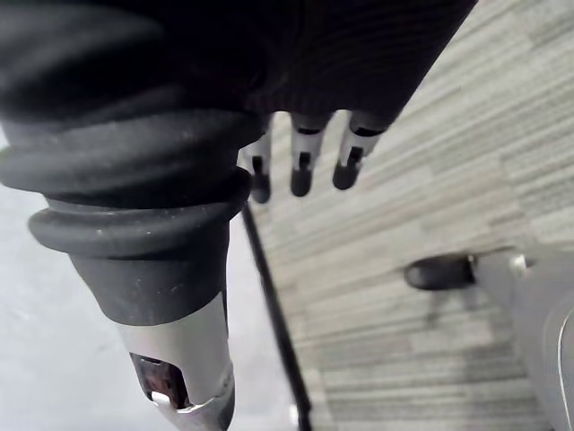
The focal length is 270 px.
what is distance of the surface at column 437, row 182 to the camera
Answer in millimeters.
Answer: 516
How far is the surface at column 219, row 253 from me, looking through this camera in millimeters?
Answer: 67
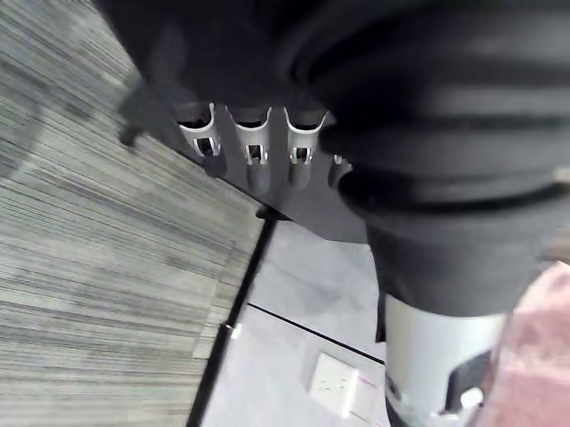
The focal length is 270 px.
what is distance of the surface at column 455, row 335 to the camera
Answer in millimeters.
Answer: 93
How far is the surface at column 31, row 105 from me, looking through this camera in millimeters?
Answer: 430
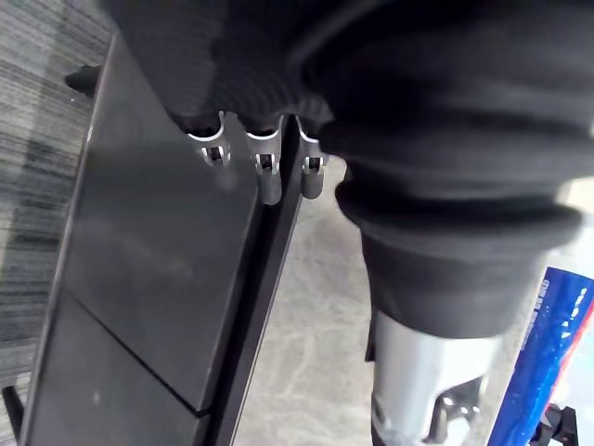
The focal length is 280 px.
what is distance of the surface at column 441, row 349 to the camera
Answer in millimeters.
Answer: 66
How far is the surface at column 431, row 60 from me, looking through this camera in millimeters?
Answer: 43
